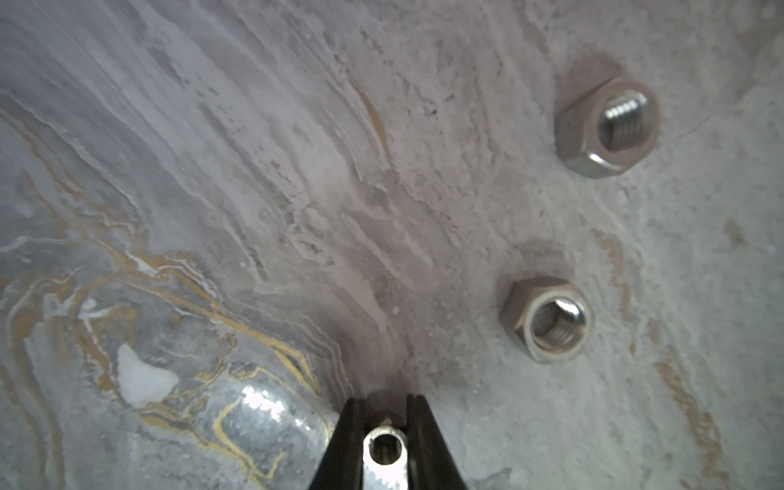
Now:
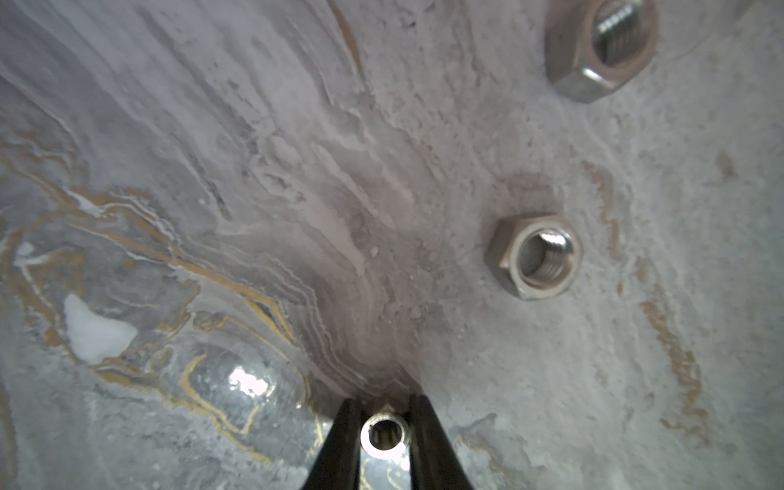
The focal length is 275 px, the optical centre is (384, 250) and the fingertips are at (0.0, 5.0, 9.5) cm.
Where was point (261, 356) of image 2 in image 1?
[288, 405]
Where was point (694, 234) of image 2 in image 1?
[706, 298]
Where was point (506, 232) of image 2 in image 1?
[520, 297]
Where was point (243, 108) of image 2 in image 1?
[283, 184]
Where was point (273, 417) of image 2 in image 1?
[297, 463]
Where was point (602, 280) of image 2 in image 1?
[615, 340]
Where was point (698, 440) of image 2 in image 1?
out of view
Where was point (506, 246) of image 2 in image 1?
[521, 311]
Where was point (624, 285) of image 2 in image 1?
[637, 345]
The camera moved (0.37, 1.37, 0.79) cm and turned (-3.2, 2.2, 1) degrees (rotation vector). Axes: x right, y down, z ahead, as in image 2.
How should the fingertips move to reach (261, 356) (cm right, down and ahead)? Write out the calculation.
Same point in image 1: (288, 405)
Lens distortion: small, but non-square pixels can throw off triangulation
Estimated depth ≈ 9.0 cm
Right of the camera ≈ -4.0 cm
Down from the camera ≈ 3.2 cm
From the fingertips = (right, down, depth) − fingertips = (-4.0, 3.2, 9.0) − (0.0, 5.0, 9.5) = (-4.0, -1.8, -0.5) cm
Would the fingertips close on that exact spot? no
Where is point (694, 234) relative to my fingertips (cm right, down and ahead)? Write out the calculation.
Same point in image 1: (706, 298)
Lens distortion: small, but non-square pixels can throw off triangulation
Estimated depth ≈ 9.7 cm
Right of the camera = (x − centre x) × depth / focal length = (694 − 384) × 9.7 / 275 = 10.9 cm
Down from the camera = (y − centre y) × depth / focal length = (234 − 250) × 9.7 / 275 = -0.6 cm
From the fingertips = (right, down, depth) − fingertips = (10.9, -0.6, 9.7) − (0.0, 5.0, 9.5) = (10.9, -5.6, 0.2) cm
Would the fingertips close on that exact spot? no
